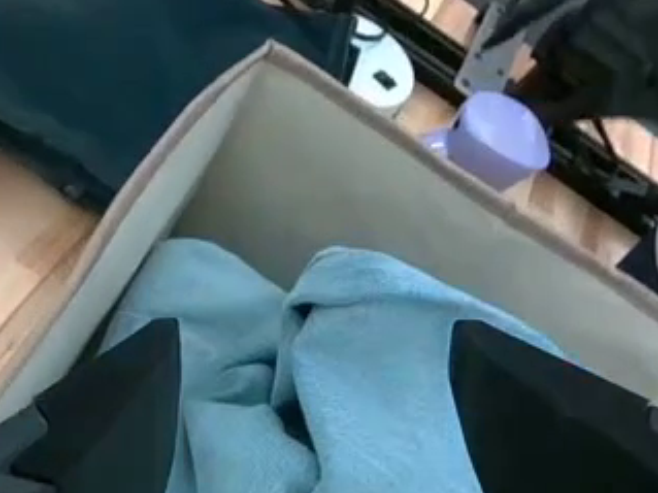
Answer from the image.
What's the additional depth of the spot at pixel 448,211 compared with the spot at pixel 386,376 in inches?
4.2 in more distance.

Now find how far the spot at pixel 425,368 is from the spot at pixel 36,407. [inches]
Looks like 7.0 in.

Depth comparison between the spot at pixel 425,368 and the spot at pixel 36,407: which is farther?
The spot at pixel 425,368 is the more distant one.

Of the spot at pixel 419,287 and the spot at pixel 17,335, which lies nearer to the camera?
The spot at pixel 419,287.

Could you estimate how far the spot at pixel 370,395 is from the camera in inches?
9.1 in, roughly.

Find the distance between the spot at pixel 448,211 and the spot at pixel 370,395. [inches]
It comes to 5.3 in.

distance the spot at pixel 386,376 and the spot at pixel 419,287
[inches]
I'd say 1.3 in.

